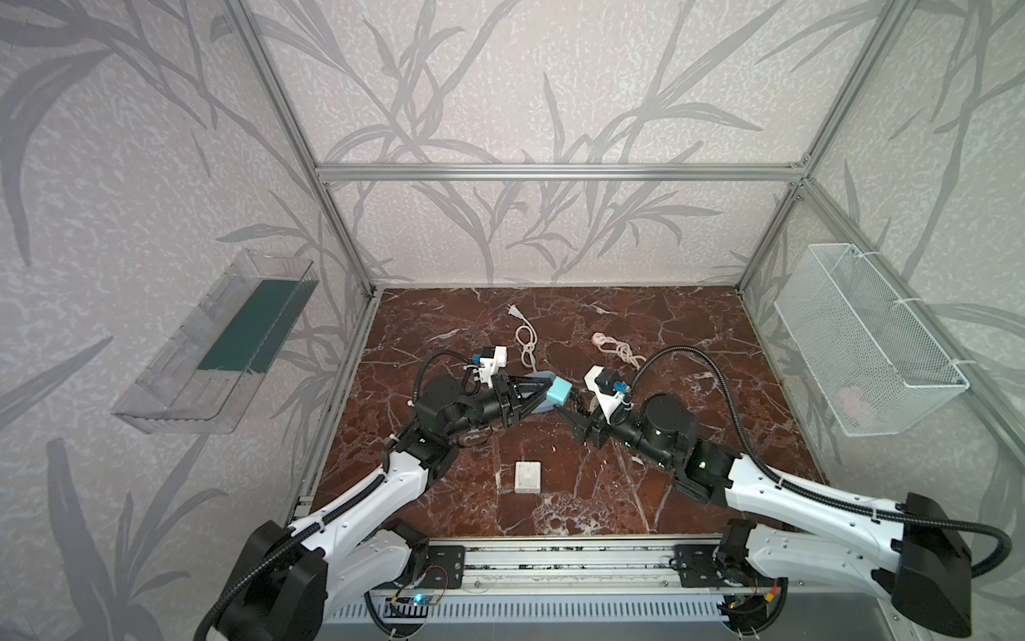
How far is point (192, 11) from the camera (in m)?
0.65
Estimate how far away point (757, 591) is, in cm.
72.7
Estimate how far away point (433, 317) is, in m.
1.17
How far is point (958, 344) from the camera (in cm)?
63.6
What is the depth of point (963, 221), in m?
0.64
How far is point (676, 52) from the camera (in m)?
0.80
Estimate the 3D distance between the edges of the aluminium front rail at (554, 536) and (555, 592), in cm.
9.3
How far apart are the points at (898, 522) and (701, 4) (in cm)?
87.6
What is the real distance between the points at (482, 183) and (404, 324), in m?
0.46
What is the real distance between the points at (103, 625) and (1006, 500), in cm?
127.2
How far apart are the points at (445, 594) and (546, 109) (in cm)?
100.9
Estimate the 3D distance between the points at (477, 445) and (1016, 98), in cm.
108.8
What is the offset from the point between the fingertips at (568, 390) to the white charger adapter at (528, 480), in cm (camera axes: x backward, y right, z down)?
-12.1, -7.7, 21.3
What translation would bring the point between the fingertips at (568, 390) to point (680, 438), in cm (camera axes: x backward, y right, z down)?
16.7, 14.3, 3.8
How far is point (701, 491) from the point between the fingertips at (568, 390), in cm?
26.4
